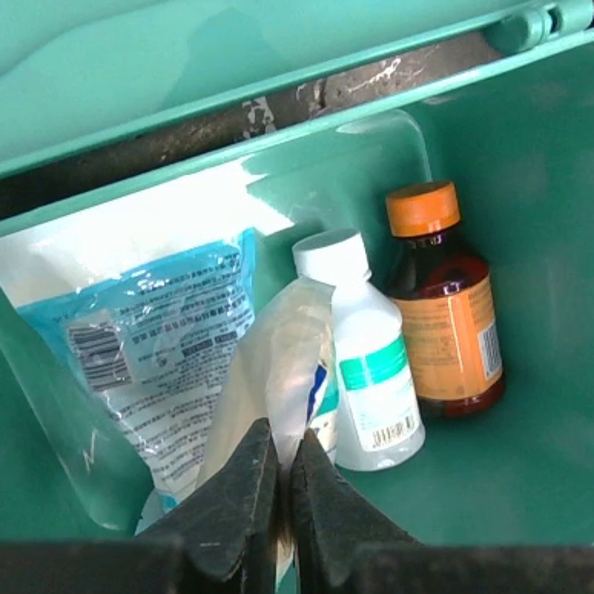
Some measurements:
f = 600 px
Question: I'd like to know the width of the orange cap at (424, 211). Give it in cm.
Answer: That'd be about 2.7cm.

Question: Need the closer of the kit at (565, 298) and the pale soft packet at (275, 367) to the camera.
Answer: The pale soft packet is nearer.

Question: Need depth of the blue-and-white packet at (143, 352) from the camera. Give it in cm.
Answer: It's 22.1cm away.

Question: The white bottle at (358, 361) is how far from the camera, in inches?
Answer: I'd estimate 9.5in.

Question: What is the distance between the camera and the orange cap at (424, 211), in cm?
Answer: The depth is 24.2cm.

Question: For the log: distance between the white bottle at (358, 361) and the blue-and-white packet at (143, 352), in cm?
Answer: Approximately 8.3cm.

